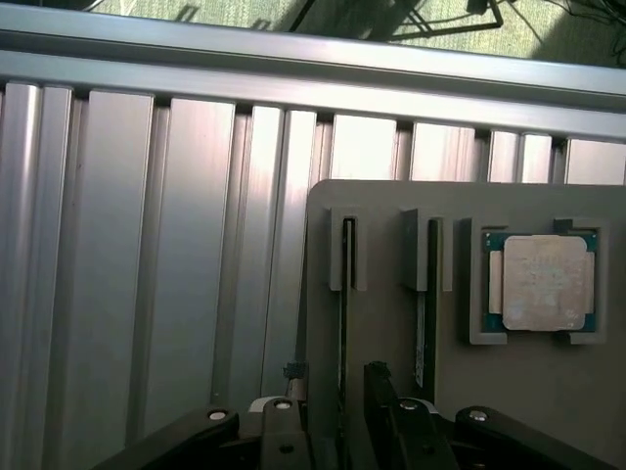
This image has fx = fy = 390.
How far off is the ram at pixel (x=343, y=332) from whoever took this picture in cm? Roughly is fine.
Answer:
16 cm
how far the ram at pixel (x=343, y=332) from the surface at (x=617, y=352)
In cm, please. Roughly is fine.
Answer:
14 cm
How far is the grey holder at pixel (x=391, y=207) from where the picture was taken in cm? Roughly is fine.
Answer:
18 cm
Taking 39 cm as the threshold, is the desk at pixel (x=146, y=244) beyond it from the camera? (yes/no)
Answer:
no
what is distance of the twin stick at pixel (x=423, y=324) to the camera
In cm, please. Roughly is fine.
Answer:
17 cm
